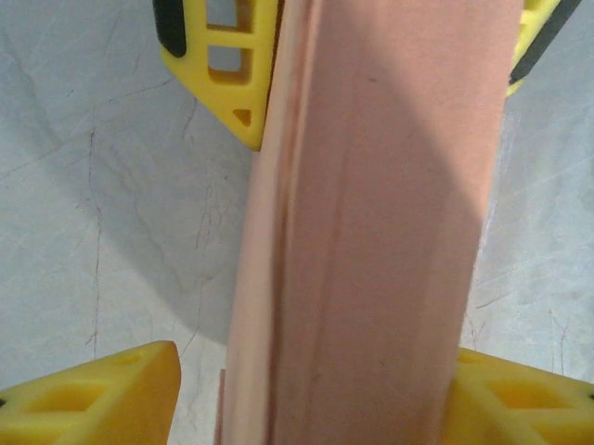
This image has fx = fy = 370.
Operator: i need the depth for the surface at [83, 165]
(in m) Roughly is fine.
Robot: 0.17 metres.
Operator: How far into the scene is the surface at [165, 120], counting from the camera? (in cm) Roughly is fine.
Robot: 17 centimetres.
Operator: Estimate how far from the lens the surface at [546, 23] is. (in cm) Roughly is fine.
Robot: 9 centimetres.
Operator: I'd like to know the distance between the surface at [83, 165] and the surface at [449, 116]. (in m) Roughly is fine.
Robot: 0.17 metres.
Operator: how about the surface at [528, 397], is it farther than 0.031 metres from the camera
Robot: Yes.
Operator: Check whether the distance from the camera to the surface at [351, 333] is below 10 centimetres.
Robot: Yes.
